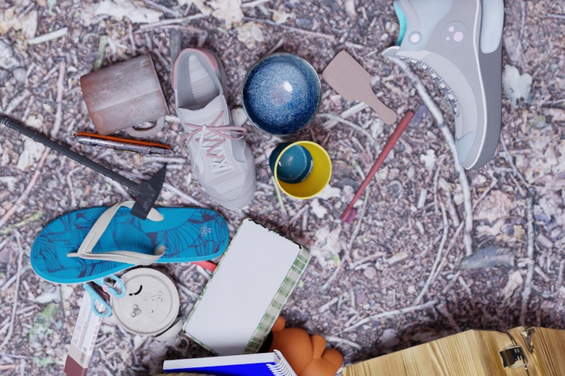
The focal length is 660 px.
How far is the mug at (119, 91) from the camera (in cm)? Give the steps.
Edges: (116, 63), (140, 137)
Physical size parallel to the image plane ≈ 10.9 cm
Size in pixels = √((140 - 116)² + (137 - 63)²) = 78 px
Depth = focal length × physical size / size in pixels = 660 × 10.9 / 78 = 92.2 cm
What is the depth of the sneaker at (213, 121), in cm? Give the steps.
Edges: (190, 48), (236, 210)
Physical size parallel to the image plane ≈ 23.1 cm
Size in pixels = √((236 - 190)² + (210 - 48)²) = 168 px
Depth = focal length × physical size / size in pixels = 660 × 23.1 / 168 = 90.8 cm
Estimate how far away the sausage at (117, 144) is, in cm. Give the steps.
Edges: (74, 137), (172, 151)
Physical size parallel to the image plane ≈ 14.5 cm
Size in pixels = √((172 - 74)² + (151 - 137)²) = 99 px
Depth = focal length × physical size / size in pixels = 660 × 14.5 / 99 = 96.7 cm
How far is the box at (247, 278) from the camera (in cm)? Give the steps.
Edges: (278, 233), (211, 353)
Physical size parallel to the image plane ≈ 20.4 cm
Size in pixels = √((278 - 211)² + (353 - 233)²) = 137 px
Depth = focal length × physical size / size in pixels = 660 × 20.4 / 137 = 98.3 cm
